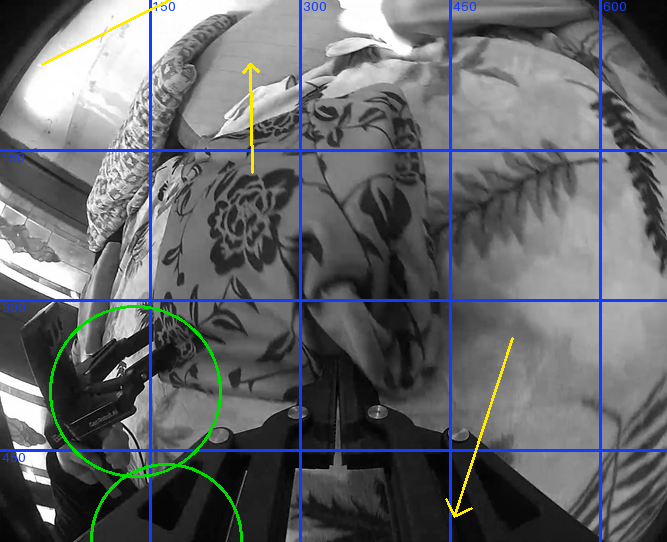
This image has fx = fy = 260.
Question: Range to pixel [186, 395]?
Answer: 19.9 cm

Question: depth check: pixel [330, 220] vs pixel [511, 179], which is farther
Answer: pixel [511, 179]

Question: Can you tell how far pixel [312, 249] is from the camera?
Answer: 10.1 cm

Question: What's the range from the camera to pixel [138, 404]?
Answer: 24.6 cm

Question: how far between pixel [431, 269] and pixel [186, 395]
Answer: 23.2 cm

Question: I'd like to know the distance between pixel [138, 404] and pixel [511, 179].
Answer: 46.0 cm

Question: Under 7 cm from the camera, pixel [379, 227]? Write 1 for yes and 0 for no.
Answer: 0

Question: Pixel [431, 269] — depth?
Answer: 11.1 cm

